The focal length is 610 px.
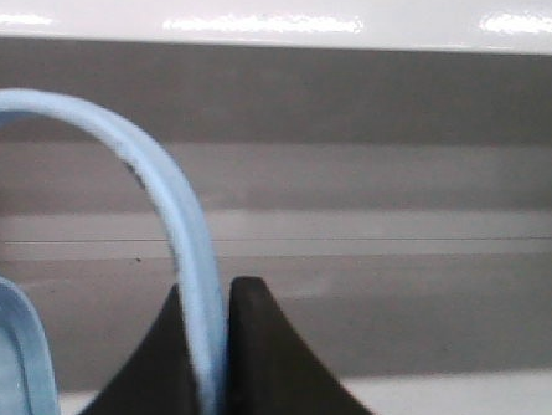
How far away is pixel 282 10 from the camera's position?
0.752ft

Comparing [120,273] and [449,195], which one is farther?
[449,195]

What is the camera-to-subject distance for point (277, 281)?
60.8 cm

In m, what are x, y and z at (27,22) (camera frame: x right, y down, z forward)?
(-0.093, -0.069, 0.218)

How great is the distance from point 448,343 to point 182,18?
1.378ft

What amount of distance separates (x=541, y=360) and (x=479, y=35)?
385mm

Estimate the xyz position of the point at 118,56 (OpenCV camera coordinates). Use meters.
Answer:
(-0.145, -0.139, 0.545)

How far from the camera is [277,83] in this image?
603 millimetres

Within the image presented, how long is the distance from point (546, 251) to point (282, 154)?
1.130 feet

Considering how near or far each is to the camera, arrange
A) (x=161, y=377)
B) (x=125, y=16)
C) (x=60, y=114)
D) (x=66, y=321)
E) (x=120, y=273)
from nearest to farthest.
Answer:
(x=161, y=377) → (x=60, y=114) → (x=125, y=16) → (x=66, y=321) → (x=120, y=273)

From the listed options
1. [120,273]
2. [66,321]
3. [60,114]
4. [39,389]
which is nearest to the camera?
[60,114]

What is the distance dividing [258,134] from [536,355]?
1.038ft

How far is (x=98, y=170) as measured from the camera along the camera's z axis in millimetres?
601

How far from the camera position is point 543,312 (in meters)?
0.625

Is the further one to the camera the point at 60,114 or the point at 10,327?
the point at 10,327

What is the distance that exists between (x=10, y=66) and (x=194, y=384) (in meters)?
0.537

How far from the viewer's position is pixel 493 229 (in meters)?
0.733

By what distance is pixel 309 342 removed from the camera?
52.5 centimetres

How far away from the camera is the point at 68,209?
0.612 meters

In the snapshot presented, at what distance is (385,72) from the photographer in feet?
2.043

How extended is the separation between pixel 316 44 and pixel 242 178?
41.1 centimetres

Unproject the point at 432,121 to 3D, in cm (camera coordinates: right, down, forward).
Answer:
(16.4, -9.2, 65.8)

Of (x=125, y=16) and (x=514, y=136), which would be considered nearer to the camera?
(x=125, y=16)
